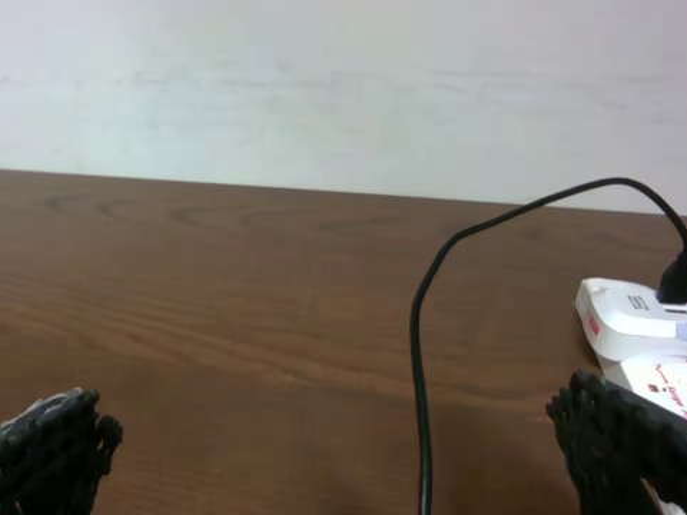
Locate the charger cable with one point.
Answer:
(421, 386)

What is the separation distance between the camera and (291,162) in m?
0.64

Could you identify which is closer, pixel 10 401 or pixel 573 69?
pixel 10 401

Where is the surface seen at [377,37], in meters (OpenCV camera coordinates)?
(0.039, -0.257, 0.544)

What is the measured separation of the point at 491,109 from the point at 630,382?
36.5cm

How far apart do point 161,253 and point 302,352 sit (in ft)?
0.74

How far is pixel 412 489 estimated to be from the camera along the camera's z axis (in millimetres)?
262

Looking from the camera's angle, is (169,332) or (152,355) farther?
(169,332)

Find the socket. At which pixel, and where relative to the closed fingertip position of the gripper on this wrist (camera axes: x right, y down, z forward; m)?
[663, 351], offset (0.215, 0.027, 0.220)

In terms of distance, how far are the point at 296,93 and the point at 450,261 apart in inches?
11.57

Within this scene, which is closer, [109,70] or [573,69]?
[573,69]

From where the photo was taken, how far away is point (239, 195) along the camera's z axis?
0.63 meters

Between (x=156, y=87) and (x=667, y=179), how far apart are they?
2.134 ft

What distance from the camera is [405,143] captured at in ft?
1.97

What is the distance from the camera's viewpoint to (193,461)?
0.28 m

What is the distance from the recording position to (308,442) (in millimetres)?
288

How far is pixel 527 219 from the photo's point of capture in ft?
1.81

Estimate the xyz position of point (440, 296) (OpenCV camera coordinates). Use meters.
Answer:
(0.086, 0.035, 0.422)

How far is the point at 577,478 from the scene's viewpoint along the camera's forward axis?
0.295ft
